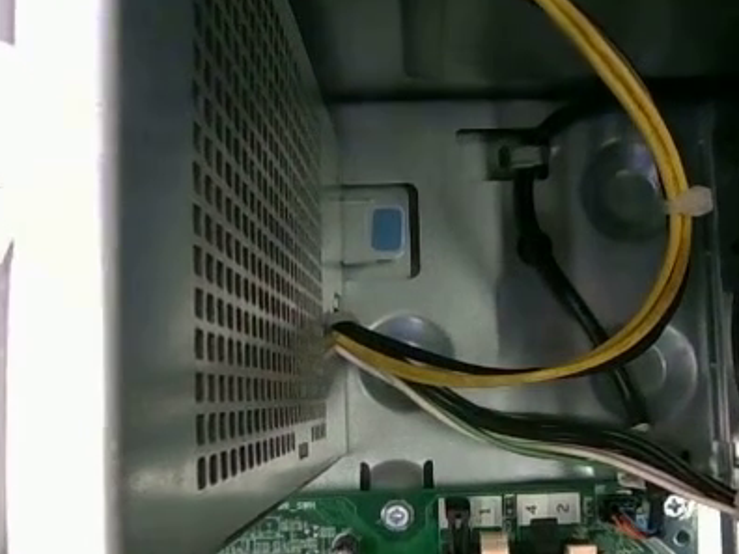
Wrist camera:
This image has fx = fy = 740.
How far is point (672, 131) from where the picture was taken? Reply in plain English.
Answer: The camera depth at point (672, 131) is 0.205 meters.
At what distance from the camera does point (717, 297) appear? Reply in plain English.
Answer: Along the camera's viewing axis, point (717, 297) is 0.197 meters out.
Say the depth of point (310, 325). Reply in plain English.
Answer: The range from the camera to point (310, 325) is 0.150 meters.
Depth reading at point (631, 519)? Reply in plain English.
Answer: The distance from the camera to point (631, 519) is 0.181 meters.
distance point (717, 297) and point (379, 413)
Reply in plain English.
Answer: The distance of point (717, 297) from point (379, 413) is about 0.099 meters.
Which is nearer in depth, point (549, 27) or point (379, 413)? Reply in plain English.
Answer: Of point (379, 413) and point (549, 27), the one nearer the lens is point (549, 27).
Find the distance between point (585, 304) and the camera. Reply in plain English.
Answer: Relative to the camera, point (585, 304) sits at a depth of 0.198 meters.
